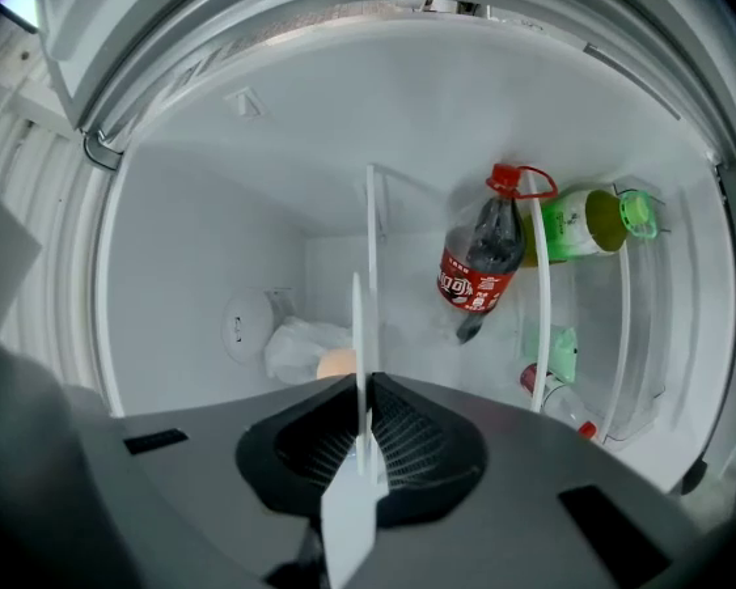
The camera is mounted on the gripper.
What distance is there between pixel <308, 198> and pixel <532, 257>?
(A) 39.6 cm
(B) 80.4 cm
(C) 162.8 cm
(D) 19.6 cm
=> A
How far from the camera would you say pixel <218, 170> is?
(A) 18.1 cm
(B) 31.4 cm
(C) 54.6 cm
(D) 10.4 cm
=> A
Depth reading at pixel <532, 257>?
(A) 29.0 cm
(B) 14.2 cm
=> A
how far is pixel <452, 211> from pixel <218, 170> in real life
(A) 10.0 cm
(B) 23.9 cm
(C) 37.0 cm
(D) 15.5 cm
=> C
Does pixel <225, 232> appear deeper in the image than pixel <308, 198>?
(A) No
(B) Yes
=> A
